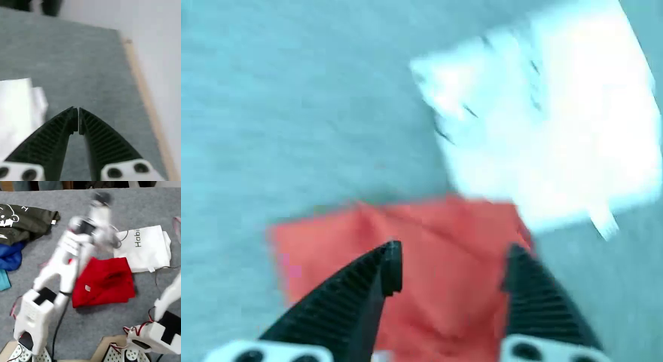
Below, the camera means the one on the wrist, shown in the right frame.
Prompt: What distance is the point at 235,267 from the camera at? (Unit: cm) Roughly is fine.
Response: I'd estimate 24cm.

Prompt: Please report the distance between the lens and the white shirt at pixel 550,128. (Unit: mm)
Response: The white shirt at pixel 550,128 sits about 271mm away.

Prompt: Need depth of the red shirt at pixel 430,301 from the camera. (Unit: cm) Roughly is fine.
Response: I'd estimate 25cm.

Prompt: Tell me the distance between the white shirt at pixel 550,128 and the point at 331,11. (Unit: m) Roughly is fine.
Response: approx 0.19m

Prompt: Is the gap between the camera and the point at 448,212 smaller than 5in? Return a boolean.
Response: false

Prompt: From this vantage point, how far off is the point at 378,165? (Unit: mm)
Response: It's about 254mm away.

